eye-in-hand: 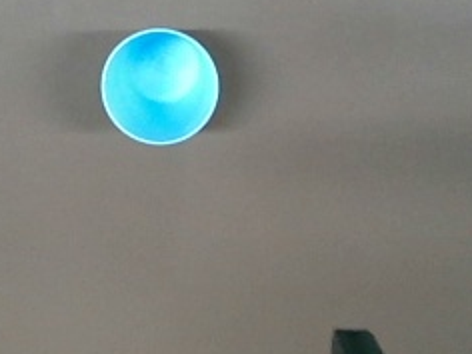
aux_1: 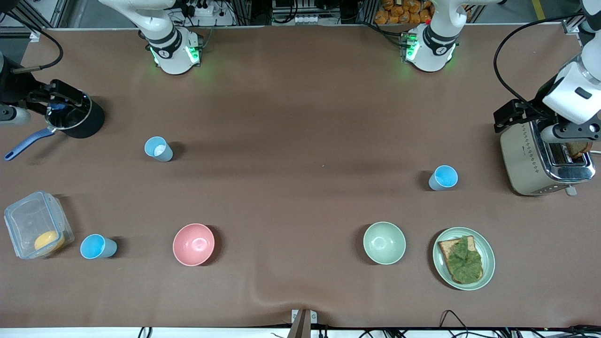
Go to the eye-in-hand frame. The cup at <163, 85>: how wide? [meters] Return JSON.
{"value_m": 0.08}
